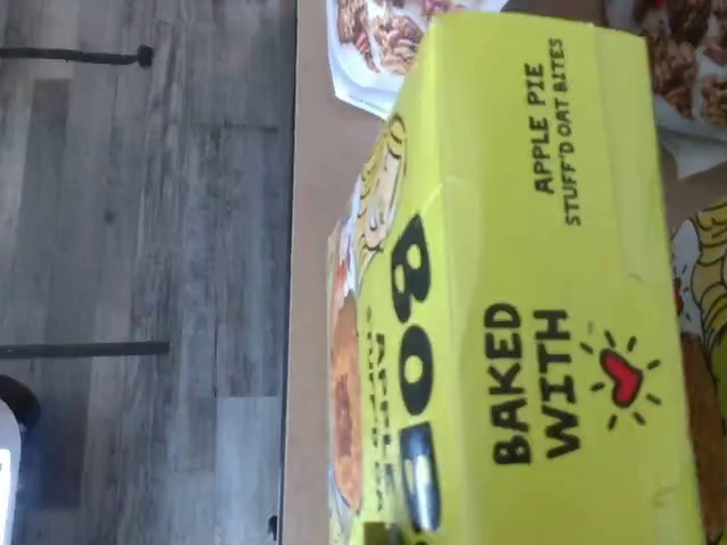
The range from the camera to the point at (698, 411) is 0.215 meters.
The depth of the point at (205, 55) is 1.106 meters.
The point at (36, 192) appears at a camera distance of 1.014 meters.
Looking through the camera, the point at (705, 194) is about 0.318 meters away.
